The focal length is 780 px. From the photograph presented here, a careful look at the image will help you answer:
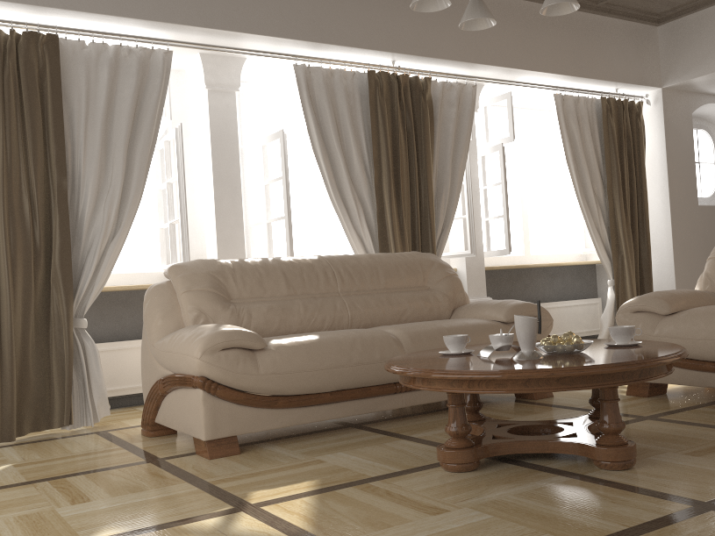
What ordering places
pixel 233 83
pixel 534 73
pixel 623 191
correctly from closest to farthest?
pixel 233 83 < pixel 534 73 < pixel 623 191

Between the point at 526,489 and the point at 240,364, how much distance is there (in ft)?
4.61

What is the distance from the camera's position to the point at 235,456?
336cm

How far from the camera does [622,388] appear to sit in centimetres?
454

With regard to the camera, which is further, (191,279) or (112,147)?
(112,147)

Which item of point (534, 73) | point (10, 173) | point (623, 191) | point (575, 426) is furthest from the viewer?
point (623, 191)

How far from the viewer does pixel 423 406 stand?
4364mm

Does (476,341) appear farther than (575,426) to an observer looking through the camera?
Yes

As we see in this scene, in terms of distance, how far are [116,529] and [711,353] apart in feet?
9.38

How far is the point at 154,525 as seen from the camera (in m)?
2.42

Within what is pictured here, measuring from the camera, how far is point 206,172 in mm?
5325

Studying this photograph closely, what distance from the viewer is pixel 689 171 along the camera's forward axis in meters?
7.05

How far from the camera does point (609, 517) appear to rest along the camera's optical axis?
218 cm

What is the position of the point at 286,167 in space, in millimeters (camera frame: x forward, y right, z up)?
(5290, -480, 677)

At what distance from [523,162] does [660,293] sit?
336 cm

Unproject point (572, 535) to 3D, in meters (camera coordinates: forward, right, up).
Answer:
(2.04, 0.57, -0.71)

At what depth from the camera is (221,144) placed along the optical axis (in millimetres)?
5275

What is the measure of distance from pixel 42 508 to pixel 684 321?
3.06 meters

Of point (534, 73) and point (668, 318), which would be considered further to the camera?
point (534, 73)

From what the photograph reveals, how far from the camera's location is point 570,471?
271 cm

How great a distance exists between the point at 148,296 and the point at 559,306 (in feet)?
14.1

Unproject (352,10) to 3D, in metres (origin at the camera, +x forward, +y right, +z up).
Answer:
(5.24, -0.03, 1.73)

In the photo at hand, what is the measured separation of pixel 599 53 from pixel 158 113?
380 centimetres
